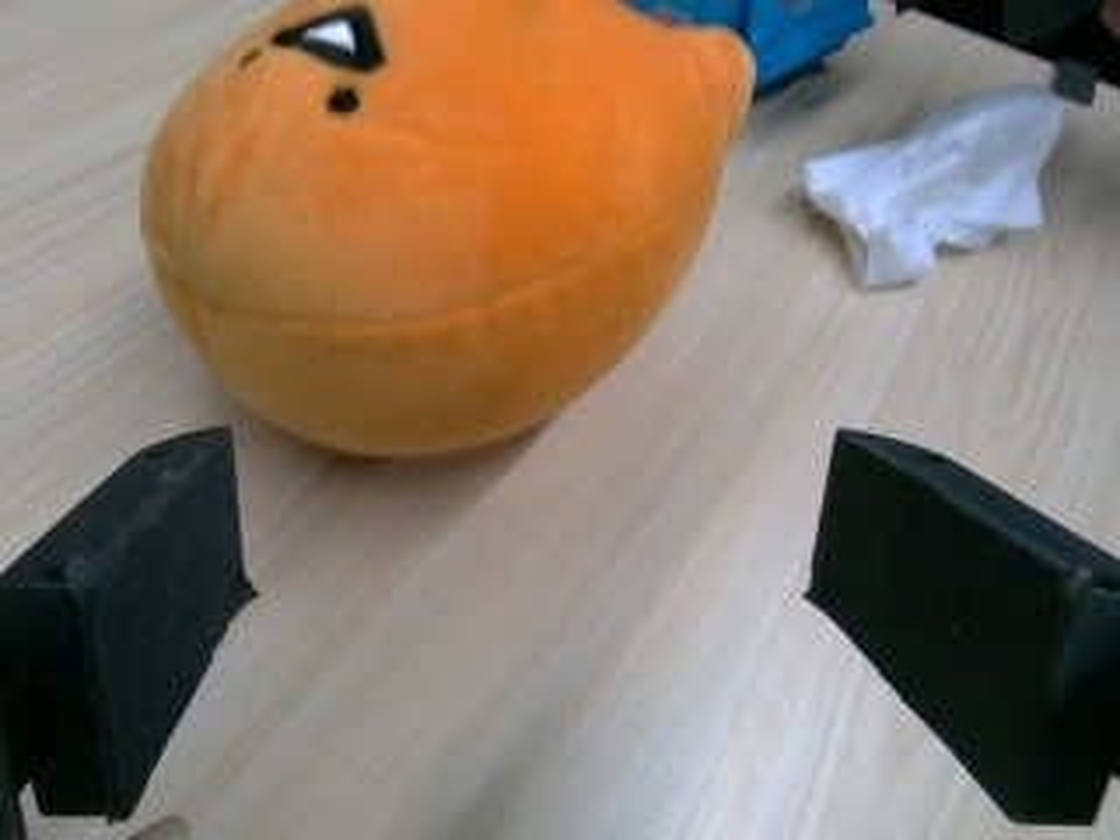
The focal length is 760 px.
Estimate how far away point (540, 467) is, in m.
0.216
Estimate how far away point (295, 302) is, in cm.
13.9
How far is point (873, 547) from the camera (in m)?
0.086
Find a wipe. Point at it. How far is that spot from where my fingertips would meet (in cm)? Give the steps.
Where the fingertips would meet: at (526, 471), depth ≈ 11.4 cm
Wipe: at (929, 190), depth ≈ 28.5 cm
Ahead = object depth − fingertip depth = 28.5 − 11.4 = 17.1 cm
Right of the fingertips ≈ 16.7 cm
Down from the fingertips ≈ -9.4 cm
Straight-line distance = √(ahead² + right² + down²) = √(17.1² + 16.7² + (-9.4)²) = 25.7 cm
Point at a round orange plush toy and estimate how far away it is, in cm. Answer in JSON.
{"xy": [432, 169], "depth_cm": 13.5}
